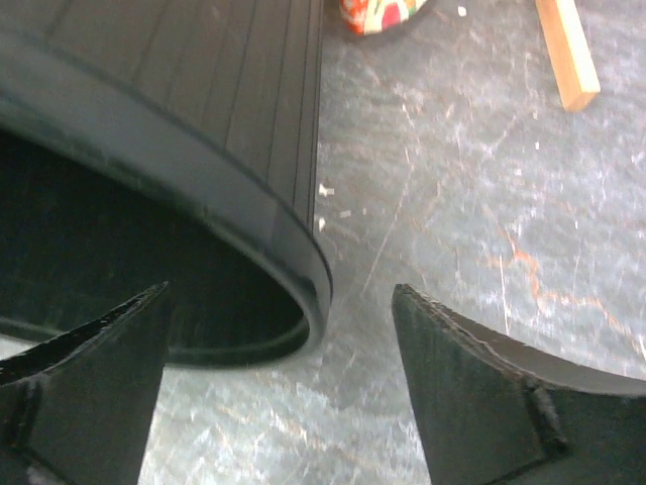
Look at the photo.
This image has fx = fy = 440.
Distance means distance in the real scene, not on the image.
[request] The spot at (368, 222) and the spot at (428, 106): distance?
[reply] 10.7 cm
[request] Which of these is closer to the viewer: the spot at (368, 222) or the spot at (488, 403)?
[reply] the spot at (488, 403)
[request] Tell me the distance from the viewpoint to the spot at (450, 325).
[reply] 10.5 cm
[request] How far is the spot at (268, 47) from where the picture was taken?
[reply] 13.9 cm
[request] Is the spot at (428, 106) less than 18 cm out from the lens? True or false?
[reply] false
